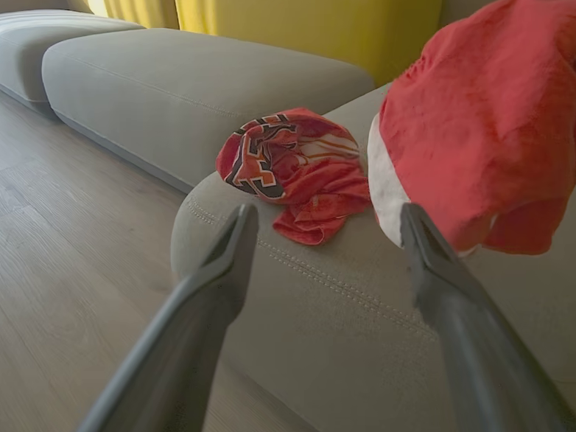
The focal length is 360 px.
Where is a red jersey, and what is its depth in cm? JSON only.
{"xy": [293, 167], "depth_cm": 44.0}
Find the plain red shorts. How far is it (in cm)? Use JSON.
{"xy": [496, 124], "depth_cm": 16.9}
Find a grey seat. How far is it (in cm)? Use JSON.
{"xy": [325, 315], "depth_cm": 37.9}
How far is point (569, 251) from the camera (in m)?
0.40
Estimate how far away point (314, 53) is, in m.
1.26
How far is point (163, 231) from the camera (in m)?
0.96
